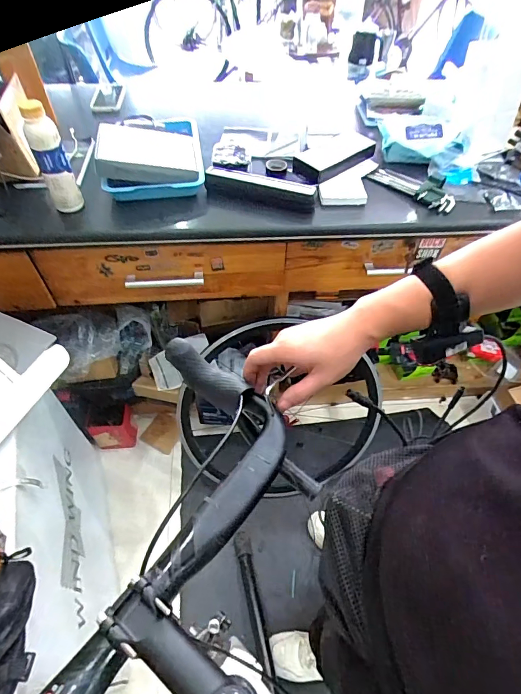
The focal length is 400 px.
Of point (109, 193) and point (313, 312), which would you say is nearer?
point (109, 193)

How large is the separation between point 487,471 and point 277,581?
112.1 centimetres

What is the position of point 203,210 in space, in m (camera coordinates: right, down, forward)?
(-0.127, -0.305, 0.894)

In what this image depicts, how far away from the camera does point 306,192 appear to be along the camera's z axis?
34.91 inches

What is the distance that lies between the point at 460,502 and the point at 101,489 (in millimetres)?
1358

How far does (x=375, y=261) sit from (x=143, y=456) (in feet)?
3.46

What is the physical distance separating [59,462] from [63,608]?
33.9cm

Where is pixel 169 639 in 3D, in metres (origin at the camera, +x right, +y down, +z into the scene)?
(-0.067, 0.214, 0.292)

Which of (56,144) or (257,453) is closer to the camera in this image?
(257,453)

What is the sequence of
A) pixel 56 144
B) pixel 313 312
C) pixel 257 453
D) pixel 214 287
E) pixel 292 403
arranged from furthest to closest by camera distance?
pixel 313 312 → pixel 214 287 → pixel 56 144 → pixel 292 403 → pixel 257 453

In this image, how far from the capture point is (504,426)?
286 mm

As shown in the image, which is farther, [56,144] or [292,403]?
[56,144]

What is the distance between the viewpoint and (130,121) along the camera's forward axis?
3.351 feet

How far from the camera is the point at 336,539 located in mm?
405

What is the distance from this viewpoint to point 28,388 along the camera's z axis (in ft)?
2.53

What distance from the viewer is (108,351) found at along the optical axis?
116.4cm

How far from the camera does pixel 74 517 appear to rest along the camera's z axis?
40.39 inches

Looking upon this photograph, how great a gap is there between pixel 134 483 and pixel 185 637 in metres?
1.21

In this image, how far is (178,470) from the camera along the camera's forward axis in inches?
55.14

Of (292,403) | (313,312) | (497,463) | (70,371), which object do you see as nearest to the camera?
(497,463)

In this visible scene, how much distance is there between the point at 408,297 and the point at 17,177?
0.90 meters

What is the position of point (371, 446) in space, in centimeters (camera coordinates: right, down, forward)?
(35.7, 31.9, 128.2)

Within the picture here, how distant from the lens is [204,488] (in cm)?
139.5
